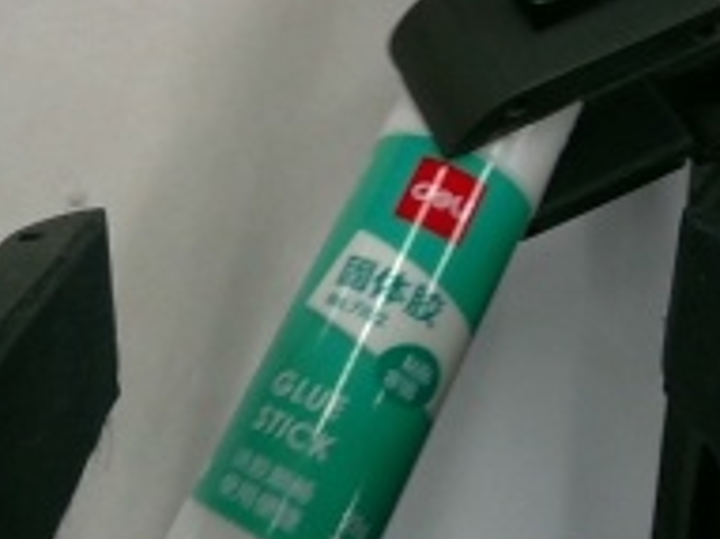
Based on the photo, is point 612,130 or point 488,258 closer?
point 488,258

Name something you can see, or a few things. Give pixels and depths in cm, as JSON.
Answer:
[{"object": "glue stick", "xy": [371, 371], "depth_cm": 10.2}]

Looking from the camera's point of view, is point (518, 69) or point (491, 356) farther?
point (491, 356)

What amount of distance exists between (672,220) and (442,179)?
113 mm

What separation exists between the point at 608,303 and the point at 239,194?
0.09 meters

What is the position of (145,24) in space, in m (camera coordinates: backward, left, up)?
(-0.182, 0.049, 0.056)

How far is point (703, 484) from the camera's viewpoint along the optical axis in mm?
185

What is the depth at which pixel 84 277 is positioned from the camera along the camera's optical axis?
87mm

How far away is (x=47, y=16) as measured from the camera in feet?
0.58

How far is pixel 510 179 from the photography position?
0.11m

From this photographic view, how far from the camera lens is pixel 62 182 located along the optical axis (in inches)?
6.64

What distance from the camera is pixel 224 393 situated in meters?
0.17

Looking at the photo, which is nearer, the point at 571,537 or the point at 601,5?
the point at 601,5

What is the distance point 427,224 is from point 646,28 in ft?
0.12

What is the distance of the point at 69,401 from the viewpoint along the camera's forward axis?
0.08 m

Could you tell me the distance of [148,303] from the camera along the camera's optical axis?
0.17 metres

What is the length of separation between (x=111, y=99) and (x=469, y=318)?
0.10m

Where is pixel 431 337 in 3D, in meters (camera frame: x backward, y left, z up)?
(-0.106, -0.009, -0.008)
